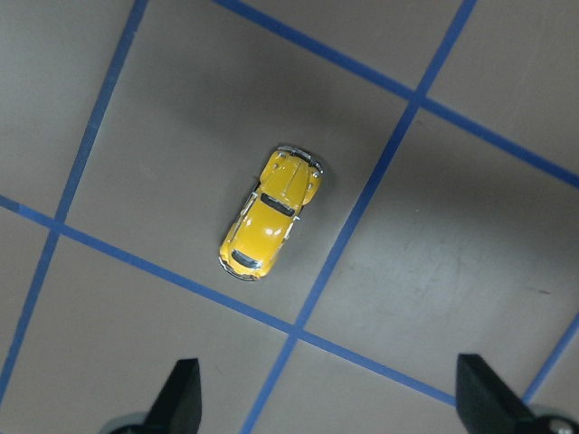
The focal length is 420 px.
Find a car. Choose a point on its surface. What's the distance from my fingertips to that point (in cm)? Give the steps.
Where the fingertips would meet: pixel (324, 368), depth ≈ 16.0 cm
Car: pixel (290, 178), depth ≈ 34.3 cm
Forward = object depth − fingertip depth = 34.3 − 16.0 = 18.3 cm
Right of the fingertips ≈ -1.4 cm
Down from the fingertips ≈ -8.9 cm
Straight-line distance = √(forward² + right² + down²) = √(18.3² + (-1.4)² + (-8.9)²) = 20.4 cm
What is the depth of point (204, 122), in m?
0.36
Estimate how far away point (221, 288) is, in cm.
39.5
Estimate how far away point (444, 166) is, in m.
0.37
